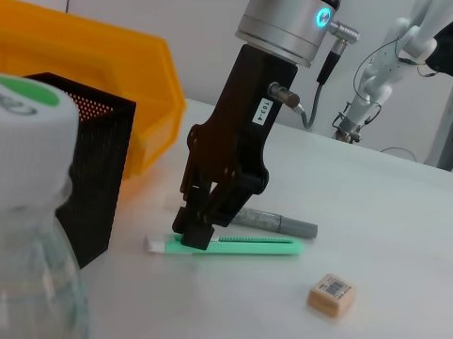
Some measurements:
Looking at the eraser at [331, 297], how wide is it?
Approximately 2.6 centimetres
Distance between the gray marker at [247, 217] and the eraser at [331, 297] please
Approximately 11.3 centimetres
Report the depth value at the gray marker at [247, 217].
Approximately 47.4 centimetres
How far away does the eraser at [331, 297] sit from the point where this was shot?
Approximately 37.9 centimetres
